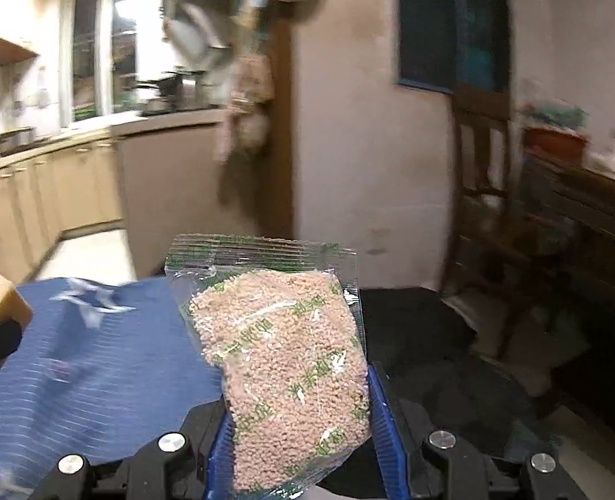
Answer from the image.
I'd like the distance from the camera to the surface at (500, 261). No need to be exact.
The depth of the surface at (500, 261) is 1.42 meters.
At what distance from the camera does the kitchen cabinets at (33, 202) appear? No need to be exact.
In this image, the depth of the kitchen cabinets at (33, 202) is roughly 1.76 meters.
What distance separates the surface at (580, 282) from the camera? No need to be exact.
The surface at (580, 282) lies at roughly 1.03 meters from the camera.
Depth-wise, which is further back, the surface at (150, 38) or the surface at (244, 11)?
Between the surface at (150, 38) and the surface at (244, 11), the greater distance from the camera belongs to the surface at (150, 38).
distance from camera to the surface at (173, 163)? No need to be exact.
From the viewpoint of this photo, the surface at (173, 163) is 1.14 meters away.
What's the camera depth reading for the surface at (265, 414)? No need to be exact.
From where the picture was taken, the surface at (265, 414) is about 0.09 meters away.
What depth does the camera see the surface at (265, 208) at? No need to be exact.
In this image, the depth of the surface at (265, 208) is roughly 1.24 meters.
The kitchen cabinets at (33, 202) from the surface at (265, 208), distance? No need to be exact.
The kitchen cabinets at (33, 202) and the surface at (265, 208) sit about 1.74 meters from each other.
